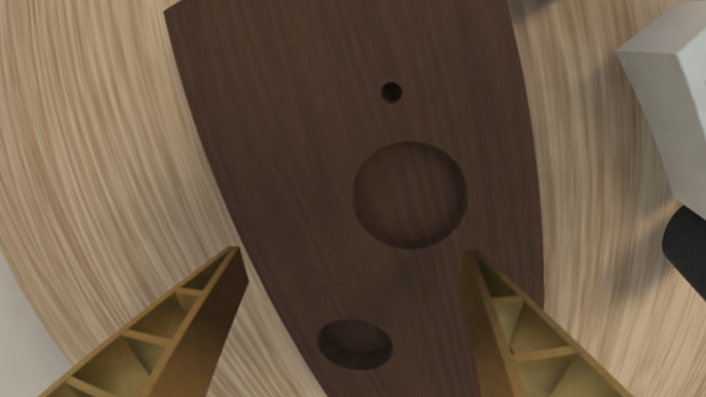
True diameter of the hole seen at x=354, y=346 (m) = 0.032
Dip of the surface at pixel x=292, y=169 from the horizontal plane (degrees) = 0
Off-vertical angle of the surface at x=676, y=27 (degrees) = 0
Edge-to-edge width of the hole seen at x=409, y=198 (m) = 0.037
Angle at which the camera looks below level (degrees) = 65
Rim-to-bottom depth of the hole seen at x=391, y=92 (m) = 0.007
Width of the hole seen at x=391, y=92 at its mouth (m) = 0.006
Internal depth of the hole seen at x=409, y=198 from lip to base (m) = 0.006
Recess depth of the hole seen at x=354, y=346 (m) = 0.012
